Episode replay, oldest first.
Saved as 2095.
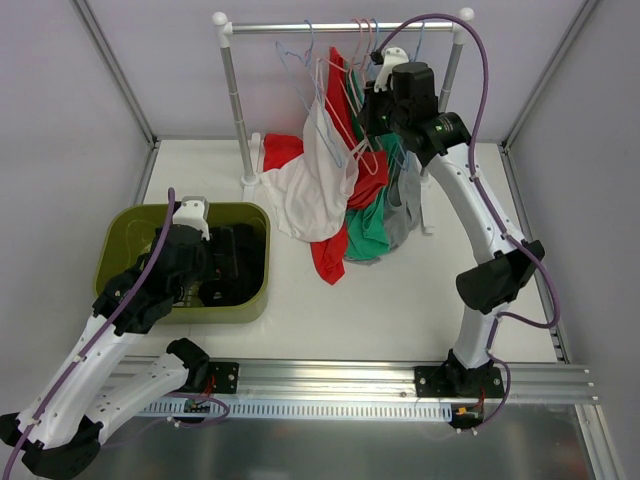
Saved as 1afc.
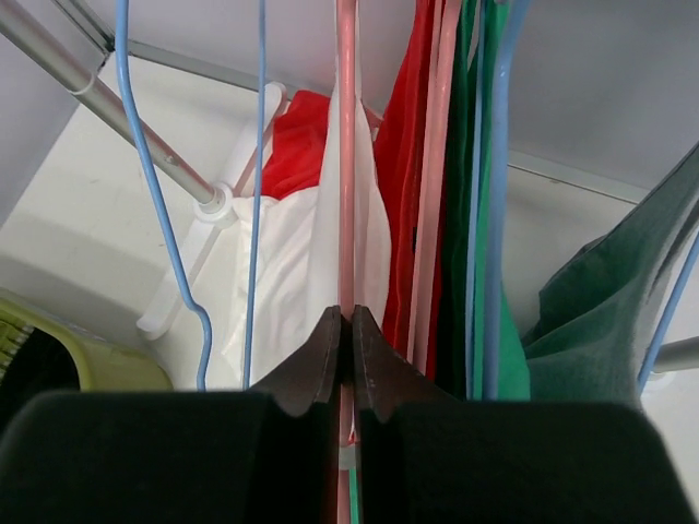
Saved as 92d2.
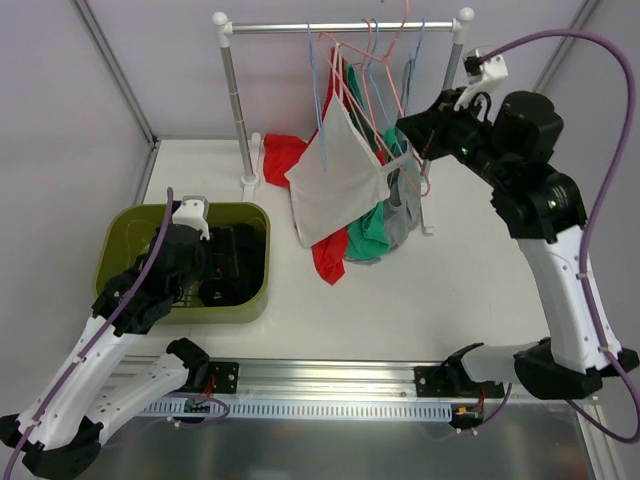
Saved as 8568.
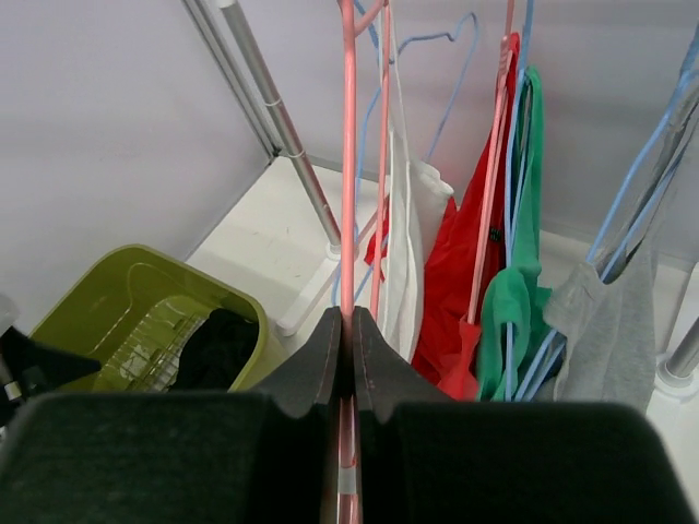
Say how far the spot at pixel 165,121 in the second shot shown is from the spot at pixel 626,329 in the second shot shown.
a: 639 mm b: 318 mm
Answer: a
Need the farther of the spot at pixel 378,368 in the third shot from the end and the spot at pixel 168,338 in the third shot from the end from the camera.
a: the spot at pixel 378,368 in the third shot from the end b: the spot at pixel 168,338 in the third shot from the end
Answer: b
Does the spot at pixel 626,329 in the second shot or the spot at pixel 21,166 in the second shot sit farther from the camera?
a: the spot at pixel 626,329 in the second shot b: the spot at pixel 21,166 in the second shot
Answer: b
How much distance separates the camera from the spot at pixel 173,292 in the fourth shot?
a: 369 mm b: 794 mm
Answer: b
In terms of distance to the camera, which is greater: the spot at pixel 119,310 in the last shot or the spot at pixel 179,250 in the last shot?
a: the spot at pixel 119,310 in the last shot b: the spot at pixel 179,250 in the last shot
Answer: b
